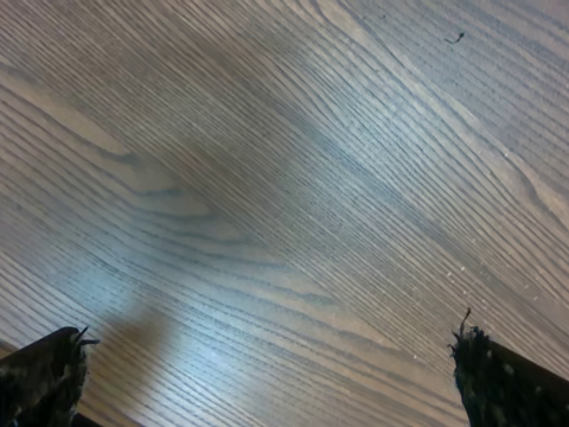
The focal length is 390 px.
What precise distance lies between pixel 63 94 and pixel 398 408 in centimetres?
34.7

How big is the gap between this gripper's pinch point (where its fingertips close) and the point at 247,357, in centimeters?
22.3

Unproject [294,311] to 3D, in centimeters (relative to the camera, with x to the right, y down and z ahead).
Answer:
(0.7, 7.5, 29.4)

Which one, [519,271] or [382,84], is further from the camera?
[519,271]

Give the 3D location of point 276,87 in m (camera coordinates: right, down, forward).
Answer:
(-0.005, -0.084, 0.257)

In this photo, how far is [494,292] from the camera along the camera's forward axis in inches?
11.69

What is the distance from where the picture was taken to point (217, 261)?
283mm

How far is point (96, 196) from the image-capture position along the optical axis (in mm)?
268

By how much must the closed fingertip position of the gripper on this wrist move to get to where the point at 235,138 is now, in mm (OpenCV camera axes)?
(-31, -85, 169)

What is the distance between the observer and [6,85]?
0.25 metres

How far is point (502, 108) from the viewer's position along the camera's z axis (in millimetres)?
267

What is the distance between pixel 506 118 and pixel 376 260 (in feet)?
0.44

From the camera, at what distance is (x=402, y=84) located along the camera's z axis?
260 mm

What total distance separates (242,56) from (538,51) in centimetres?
19.8

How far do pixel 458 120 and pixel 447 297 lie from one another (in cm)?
13.1

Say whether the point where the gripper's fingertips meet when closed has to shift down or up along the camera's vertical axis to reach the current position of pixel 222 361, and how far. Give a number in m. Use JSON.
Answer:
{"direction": "down", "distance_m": 0.082}

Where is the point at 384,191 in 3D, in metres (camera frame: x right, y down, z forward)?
(0.071, -0.016, 0.276)

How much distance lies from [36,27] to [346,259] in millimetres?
261

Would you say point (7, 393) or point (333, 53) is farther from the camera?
point (333, 53)

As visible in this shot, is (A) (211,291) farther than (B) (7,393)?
Yes

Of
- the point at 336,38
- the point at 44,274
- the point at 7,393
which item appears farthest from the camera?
the point at 44,274

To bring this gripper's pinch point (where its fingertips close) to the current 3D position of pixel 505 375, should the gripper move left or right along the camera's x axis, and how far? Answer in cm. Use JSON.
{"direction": "right", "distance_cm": 4.7}

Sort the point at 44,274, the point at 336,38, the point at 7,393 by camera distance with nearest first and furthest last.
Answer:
the point at 7,393
the point at 336,38
the point at 44,274

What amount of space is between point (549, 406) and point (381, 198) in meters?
0.22

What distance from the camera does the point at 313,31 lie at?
0.25 metres

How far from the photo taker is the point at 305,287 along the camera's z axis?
0.952ft

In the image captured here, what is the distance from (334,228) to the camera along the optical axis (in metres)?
0.28
